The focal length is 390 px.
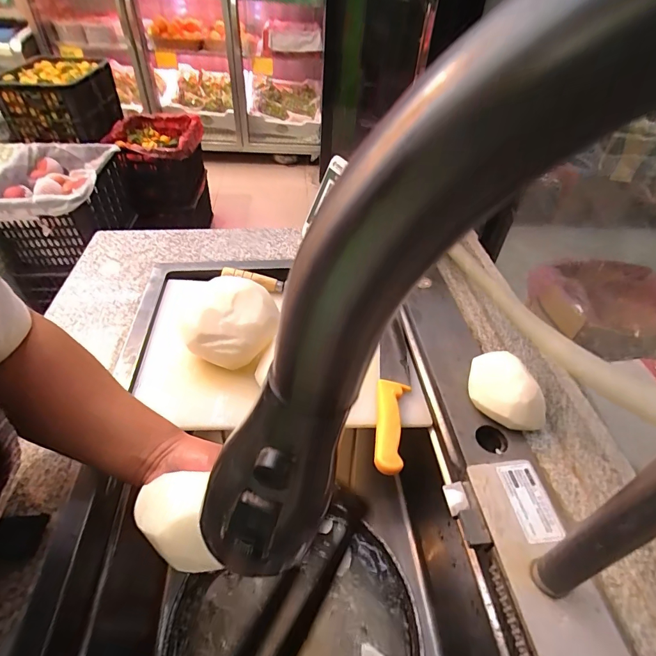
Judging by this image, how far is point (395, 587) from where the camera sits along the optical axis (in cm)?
39.5

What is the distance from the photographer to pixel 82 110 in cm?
150.2

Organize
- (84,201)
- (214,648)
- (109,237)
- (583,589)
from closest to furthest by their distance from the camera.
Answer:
(583,589) < (214,648) < (109,237) < (84,201)

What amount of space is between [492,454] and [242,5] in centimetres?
249.9

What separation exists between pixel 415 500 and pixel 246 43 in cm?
259.3

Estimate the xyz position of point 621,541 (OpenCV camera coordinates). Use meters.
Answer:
(0.177, 0.129, 0.236)

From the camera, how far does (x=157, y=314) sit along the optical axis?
1.773 feet

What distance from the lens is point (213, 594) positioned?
1.272 feet

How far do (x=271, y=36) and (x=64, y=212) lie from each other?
5.161 feet

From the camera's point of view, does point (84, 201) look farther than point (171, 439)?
Yes

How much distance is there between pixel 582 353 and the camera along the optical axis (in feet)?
1.057

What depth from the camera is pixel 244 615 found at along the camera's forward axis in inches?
14.92

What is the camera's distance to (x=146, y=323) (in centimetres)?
54.1

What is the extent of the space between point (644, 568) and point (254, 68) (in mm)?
2688

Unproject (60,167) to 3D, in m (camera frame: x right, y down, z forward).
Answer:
(-1.092, -0.656, 1.593)

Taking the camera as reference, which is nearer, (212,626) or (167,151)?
(212,626)

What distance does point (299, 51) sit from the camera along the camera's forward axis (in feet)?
6.637

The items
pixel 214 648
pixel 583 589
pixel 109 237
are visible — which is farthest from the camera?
pixel 109 237

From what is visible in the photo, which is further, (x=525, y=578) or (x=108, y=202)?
(x=108, y=202)

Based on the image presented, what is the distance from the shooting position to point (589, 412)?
1.284ft

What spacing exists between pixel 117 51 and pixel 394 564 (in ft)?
9.410

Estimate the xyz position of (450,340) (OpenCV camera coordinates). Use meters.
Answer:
(0.168, 0.017, 0.536)

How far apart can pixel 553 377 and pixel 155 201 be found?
1.774 meters
